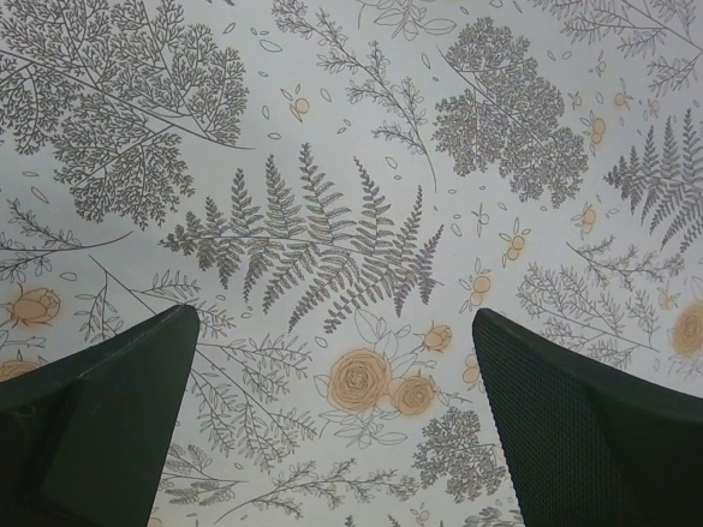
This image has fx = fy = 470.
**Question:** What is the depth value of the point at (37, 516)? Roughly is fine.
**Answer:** 0.07 m

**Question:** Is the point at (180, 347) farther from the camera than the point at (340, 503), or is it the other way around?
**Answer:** The point at (340, 503)

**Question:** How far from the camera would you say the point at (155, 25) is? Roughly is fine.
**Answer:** 0.21 m

